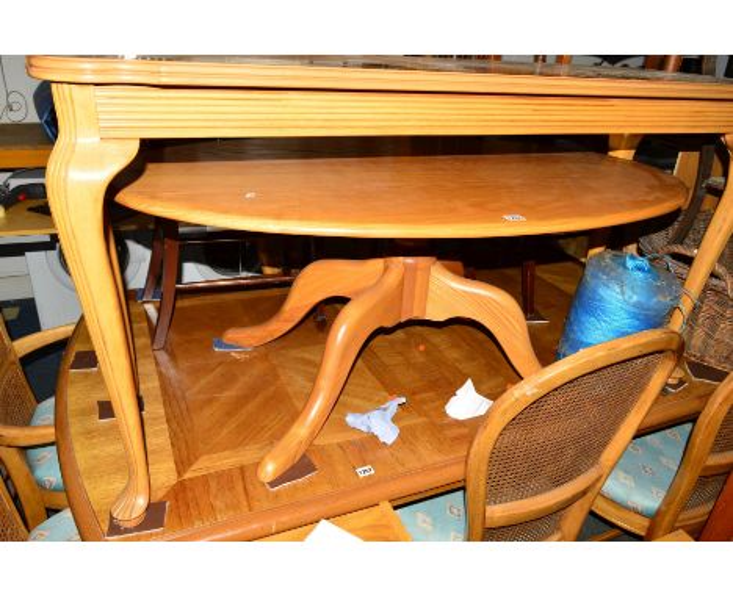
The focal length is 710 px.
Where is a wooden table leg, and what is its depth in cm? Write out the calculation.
Pixel: (97, 270)
Edge pixels: (66, 85), (138, 520)
Span in pixels = sqrt((138 - 66)^2 + (520 - 85)^2) = 441 px
True span ≈ 63.0 cm
Distance = focal length * true span / span in pixels = 710 * 63.0 / 441 = 101.4 cm
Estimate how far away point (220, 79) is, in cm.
96.3
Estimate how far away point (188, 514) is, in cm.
124.0
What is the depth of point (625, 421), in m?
1.151
